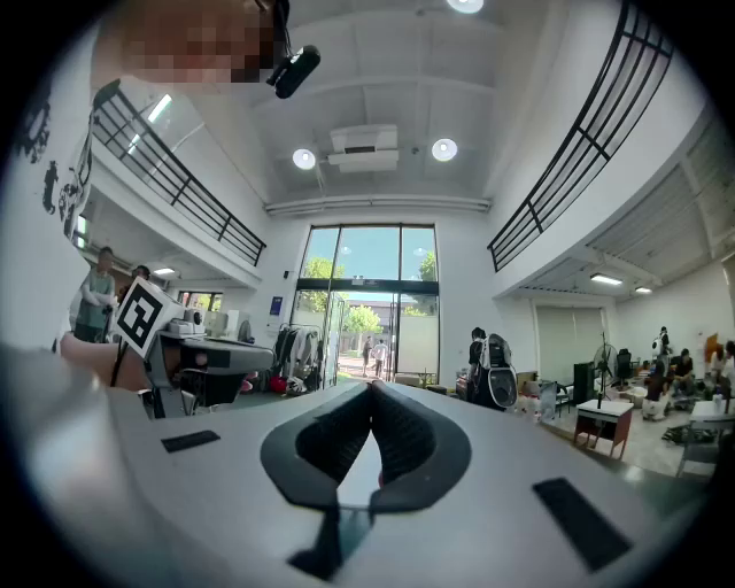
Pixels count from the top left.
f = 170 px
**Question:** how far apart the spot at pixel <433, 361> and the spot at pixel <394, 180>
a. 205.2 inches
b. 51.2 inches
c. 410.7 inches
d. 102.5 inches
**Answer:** a

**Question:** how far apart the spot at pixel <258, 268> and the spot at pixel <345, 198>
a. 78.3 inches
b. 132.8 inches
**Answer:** b

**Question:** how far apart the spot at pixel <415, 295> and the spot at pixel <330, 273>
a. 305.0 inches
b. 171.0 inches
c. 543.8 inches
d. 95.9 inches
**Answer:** d

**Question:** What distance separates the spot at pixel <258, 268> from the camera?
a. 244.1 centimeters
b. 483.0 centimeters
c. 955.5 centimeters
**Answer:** b

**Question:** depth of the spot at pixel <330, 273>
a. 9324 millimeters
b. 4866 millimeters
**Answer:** b

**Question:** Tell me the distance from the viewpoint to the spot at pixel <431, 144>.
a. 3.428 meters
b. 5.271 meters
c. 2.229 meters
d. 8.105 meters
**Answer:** a

